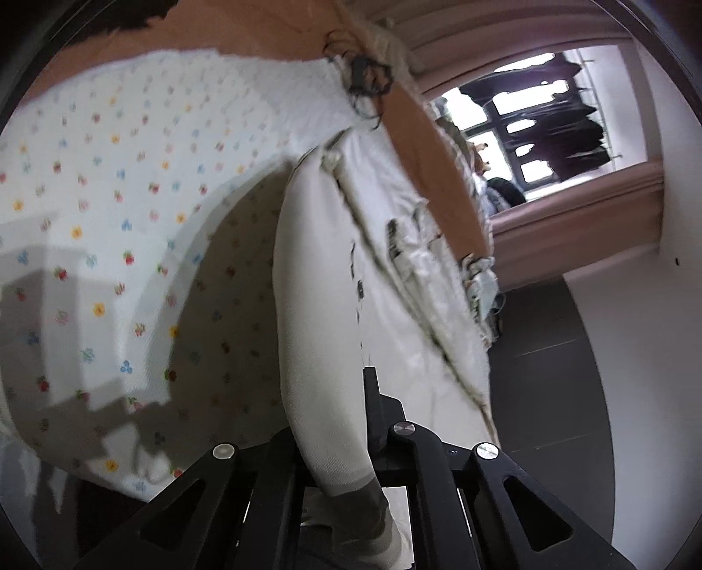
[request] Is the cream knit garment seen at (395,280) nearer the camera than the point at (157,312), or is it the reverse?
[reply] point at (157,312)
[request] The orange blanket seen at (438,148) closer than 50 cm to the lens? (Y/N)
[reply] N
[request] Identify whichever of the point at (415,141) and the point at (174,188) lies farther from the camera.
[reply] point at (415,141)
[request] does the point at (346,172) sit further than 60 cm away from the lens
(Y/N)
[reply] N
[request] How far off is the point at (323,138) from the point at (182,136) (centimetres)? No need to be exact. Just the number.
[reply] 27
